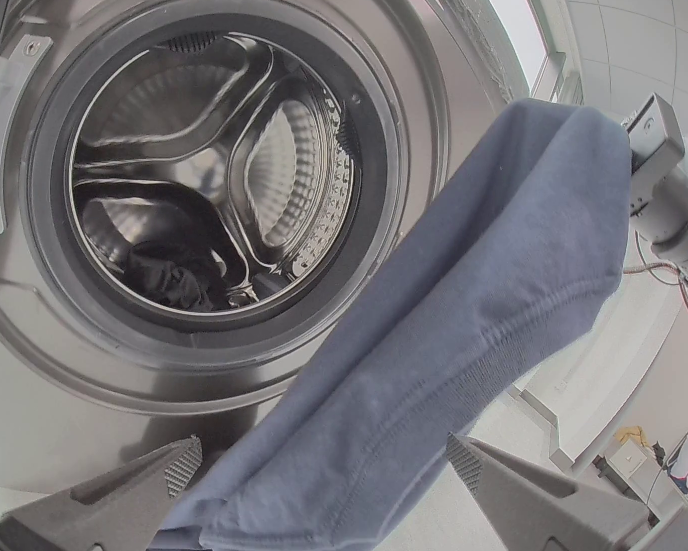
The depth of the spot at pixel (216, 187) minus the depth of the spot at pixel (131, 311) comes out to 21.0 cm.
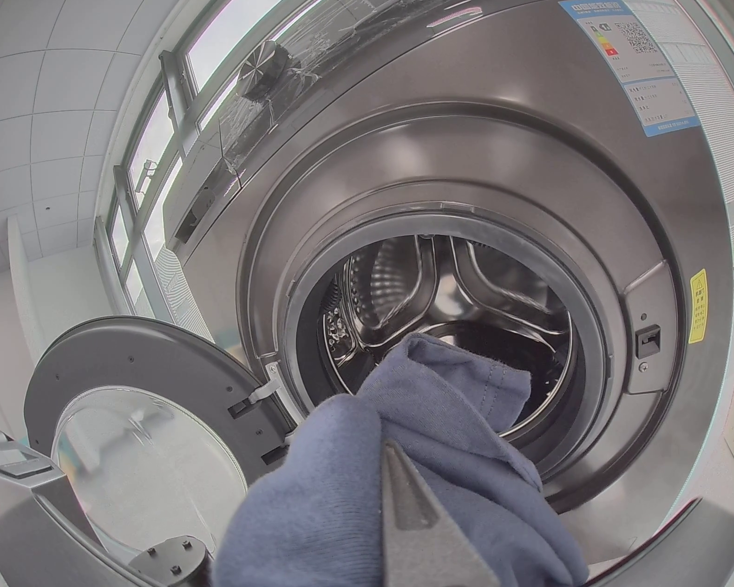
The depth of the spot at pixel (154, 259) minus the depth of the spot at pixel (338, 150) comes out to 165.4 cm.
